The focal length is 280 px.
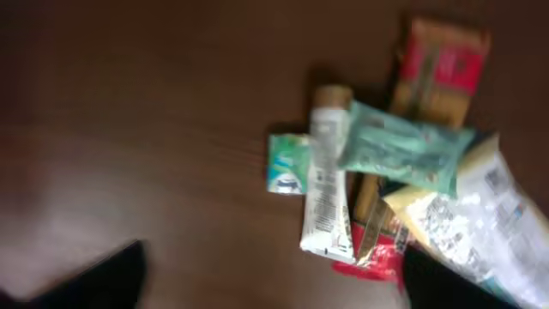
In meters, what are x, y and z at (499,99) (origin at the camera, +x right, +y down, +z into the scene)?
(0.275, -0.065, 0.333)

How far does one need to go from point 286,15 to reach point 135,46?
0.767 ft

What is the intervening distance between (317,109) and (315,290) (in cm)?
24.5

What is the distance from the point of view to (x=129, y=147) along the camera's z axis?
42.6 centimetres

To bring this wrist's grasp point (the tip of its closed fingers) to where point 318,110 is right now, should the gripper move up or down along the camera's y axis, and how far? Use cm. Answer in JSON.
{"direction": "up", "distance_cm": 8.6}

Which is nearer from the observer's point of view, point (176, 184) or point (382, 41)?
point (382, 41)

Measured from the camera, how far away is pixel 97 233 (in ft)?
1.447

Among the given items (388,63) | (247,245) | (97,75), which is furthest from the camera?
(97,75)

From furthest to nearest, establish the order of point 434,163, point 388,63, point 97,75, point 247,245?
point 97,75, point 247,245, point 388,63, point 434,163

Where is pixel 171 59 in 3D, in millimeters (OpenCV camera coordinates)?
(-149, -139, 410)

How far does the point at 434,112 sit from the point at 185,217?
1.169 feet

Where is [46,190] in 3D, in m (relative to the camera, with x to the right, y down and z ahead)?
(-0.373, 0.061, 0.457)

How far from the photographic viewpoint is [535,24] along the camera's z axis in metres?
0.325

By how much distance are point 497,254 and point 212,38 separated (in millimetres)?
437

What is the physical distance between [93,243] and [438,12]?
0.596m

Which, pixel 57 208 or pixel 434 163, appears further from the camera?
pixel 57 208

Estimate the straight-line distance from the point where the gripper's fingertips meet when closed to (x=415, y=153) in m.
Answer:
0.247

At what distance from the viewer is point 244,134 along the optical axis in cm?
39.2

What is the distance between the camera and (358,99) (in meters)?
0.363

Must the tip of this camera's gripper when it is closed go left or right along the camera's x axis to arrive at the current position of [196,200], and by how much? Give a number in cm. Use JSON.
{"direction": "left", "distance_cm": 11.1}

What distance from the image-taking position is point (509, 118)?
33.1 centimetres

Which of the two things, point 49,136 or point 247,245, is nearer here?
point 247,245

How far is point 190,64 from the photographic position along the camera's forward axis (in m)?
0.404

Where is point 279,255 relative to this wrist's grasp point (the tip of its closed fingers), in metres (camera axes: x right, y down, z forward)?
(0.010, 0.107, 0.293)

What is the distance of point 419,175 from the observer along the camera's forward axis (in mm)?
285

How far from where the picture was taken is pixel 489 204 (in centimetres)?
28.5

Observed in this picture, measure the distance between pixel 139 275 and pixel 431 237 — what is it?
1.010 ft
